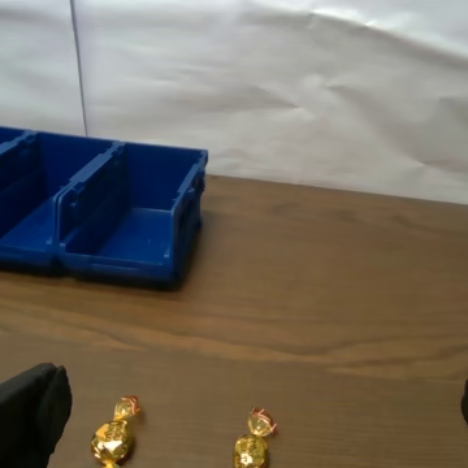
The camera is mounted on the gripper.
Which is closest to the gripper fingers — the gold candy @ column 112, row 441 or the blue tray @ column 83, row 183?
=> The gold candy
